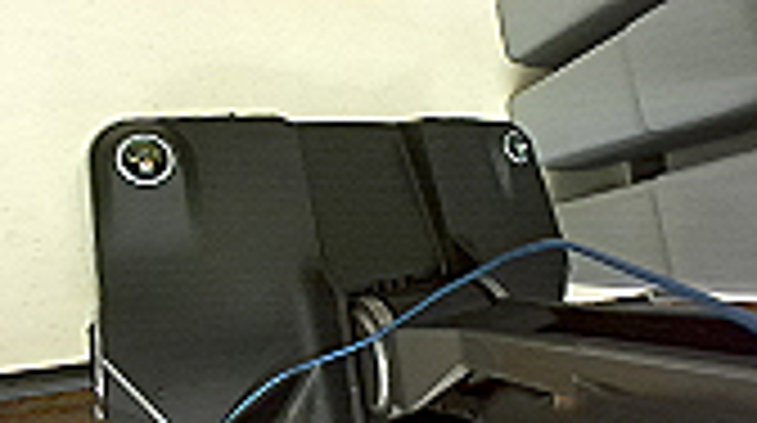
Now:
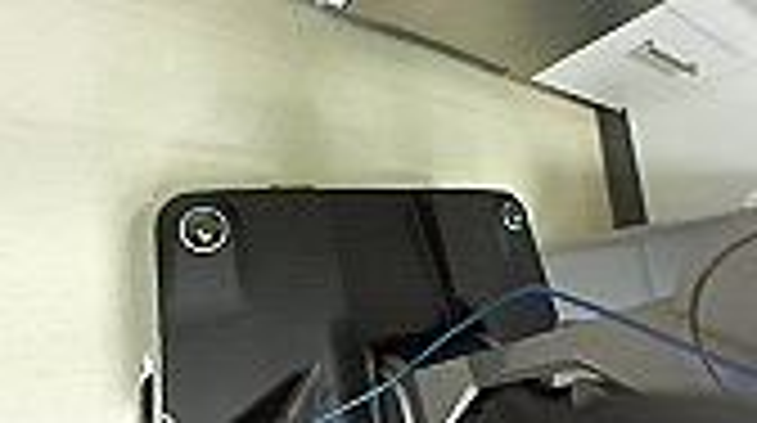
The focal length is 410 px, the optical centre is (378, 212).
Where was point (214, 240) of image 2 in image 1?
[157, 172]
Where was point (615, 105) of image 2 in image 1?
hidden
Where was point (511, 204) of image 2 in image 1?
[513, 135]
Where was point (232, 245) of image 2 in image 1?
[179, 177]
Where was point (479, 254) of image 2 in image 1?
[476, 190]
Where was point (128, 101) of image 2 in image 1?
[85, 37]
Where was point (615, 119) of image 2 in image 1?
hidden
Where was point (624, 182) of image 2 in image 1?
hidden
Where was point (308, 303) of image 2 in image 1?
[273, 242]
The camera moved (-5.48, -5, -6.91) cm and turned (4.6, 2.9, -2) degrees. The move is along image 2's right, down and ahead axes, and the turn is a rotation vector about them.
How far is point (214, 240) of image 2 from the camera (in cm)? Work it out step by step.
In image 1: (157, 172)
Lens distortion: small
Without the rotation = (157, 172) rotated by (-4.6, -2.9, 2) degrees = (132, 196)
Parallax in x = 132 − 214 = -82 px
Pixels from centre = 132 − 378 = -246 px
Depth = (focal length × move right − pixels from centre × move ahead) / parallax = (410 × (-5.48) − (-246) × (-6.91)) / (-82) = (-2246.8 − 1699.86) / (-82) = -3946.66 / (-82) = 48.1 cm
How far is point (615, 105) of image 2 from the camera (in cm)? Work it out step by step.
In image 1: hidden, so can't triangulate
Depth by eye ≈ 143.5 cm
